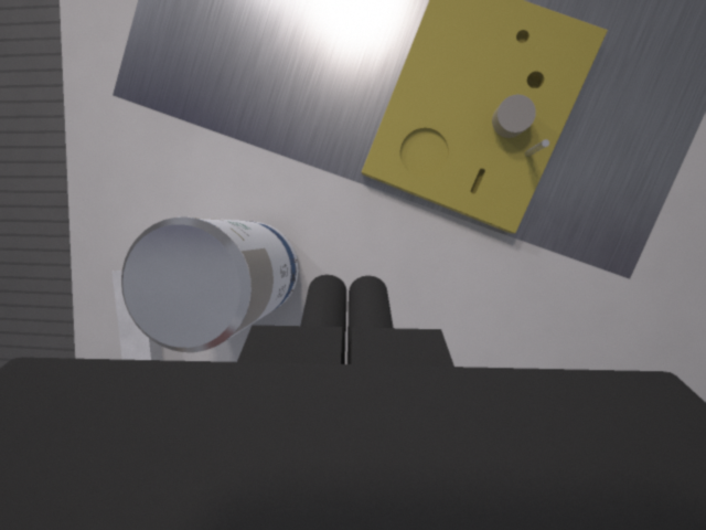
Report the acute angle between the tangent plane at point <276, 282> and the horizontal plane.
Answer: About 90°
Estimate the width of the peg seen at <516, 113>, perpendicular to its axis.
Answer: About 2.4 centimeters
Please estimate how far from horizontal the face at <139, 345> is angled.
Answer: About 0°
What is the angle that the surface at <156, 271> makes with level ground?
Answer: About 0°
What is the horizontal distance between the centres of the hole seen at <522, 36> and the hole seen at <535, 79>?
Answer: About 3.1 centimeters
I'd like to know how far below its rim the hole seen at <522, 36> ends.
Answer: About 0.6 centimeters
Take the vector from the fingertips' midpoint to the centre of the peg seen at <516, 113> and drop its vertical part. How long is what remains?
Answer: About 13.8 centimeters
